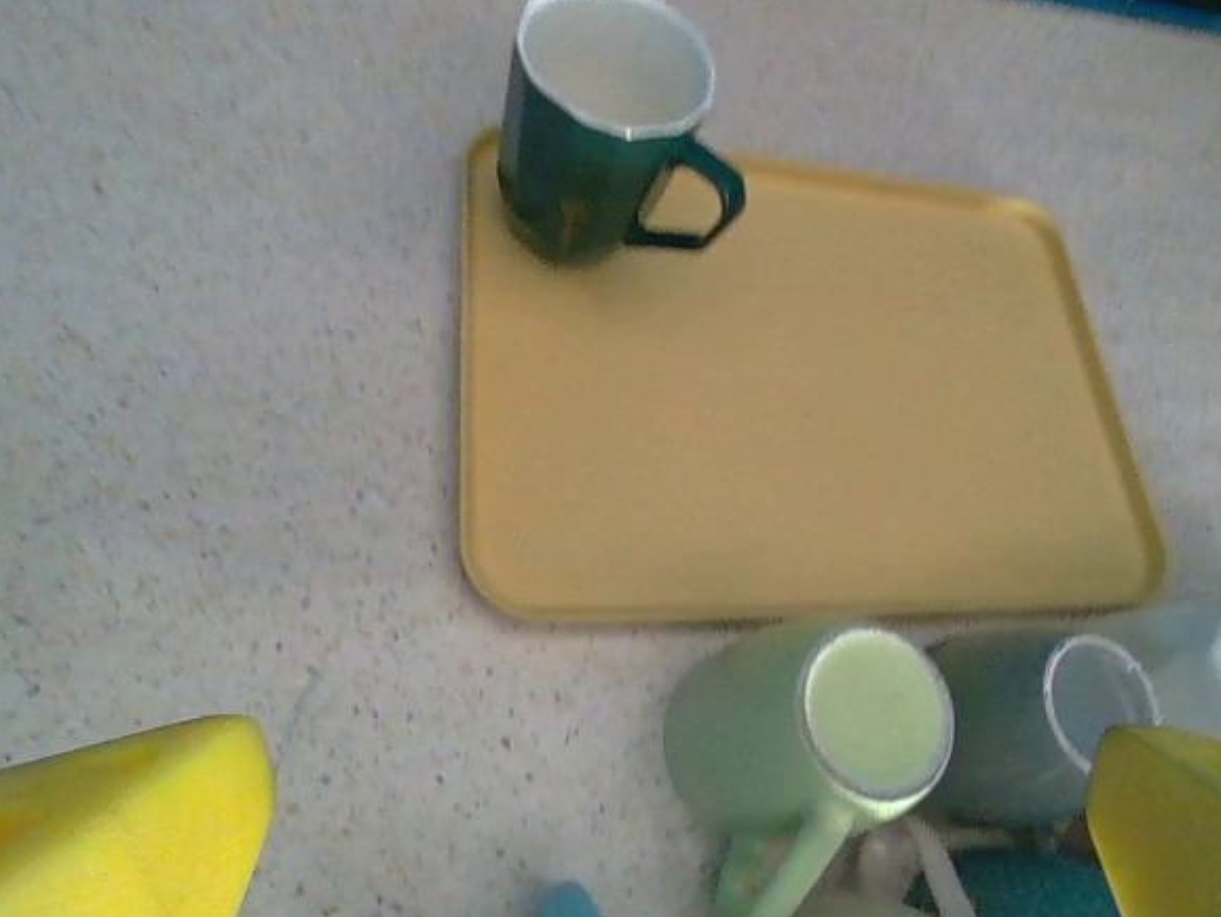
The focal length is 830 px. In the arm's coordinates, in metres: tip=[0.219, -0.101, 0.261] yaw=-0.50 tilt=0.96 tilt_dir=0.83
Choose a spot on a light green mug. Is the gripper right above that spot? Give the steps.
Light green mug: at (808, 734)
Going straight down, the gripper lands at: (466, 826)
Offset right in the image: about 0.093 m
Offset up in the image: about 0.026 m
Image right, in the arm's axes = (cos(yaw), sin(yaw)) = (cos(-0.50), sin(-0.50)) = (0.878, -0.479)
Image up, in the arm's axes = (-sin(yaw), cos(yaw)) = (0.479, 0.878)
Move = offset right * image right + offset up * image up = 0.093 * (0.878, -0.479) + 0.026 * (0.479, 0.878) = (0.094, -0.022) m
New position = tip + move = (0.219, -0.101) + (0.094, -0.022) = (0.313, -0.123) m
Length of the move = sqrt(0.094^2 + (-0.022)^2) = 0.097 m
Lined up (within 0.02 m)? 0.097 >= 0.02, so no
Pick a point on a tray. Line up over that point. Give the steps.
Tray: at (841, 410)
Going straight down, the gripper lands at: (466, 826)
Offset right in the image: about 0.172 m
Offset up in the image: about 0.205 m
Image right, in the arm's axes = (cos(yaw), sin(yaw)) = (cos(-0.50), sin(-0.50)) = (0.878, -0.479)
Image up, in the arm's axes = (-sin(yaw), cos(yaw)) = (0.479, 0.878)
Move = offset right * image right + offset up * image up = 0.172 * (0.878, -0.479) + 0.205 * (0.479, 0.878) = (0.249, 0.098) m
New position = tip + move = (0.219, -0.101) + (0.249, 0.098) = (0.468, -0.003) m
Length of the move = sqrt(0.249^2 + 0.098^2) = 0.268 m
Lined up to begin with (within 0.02 m)? 0.268 >= 0.02, so no
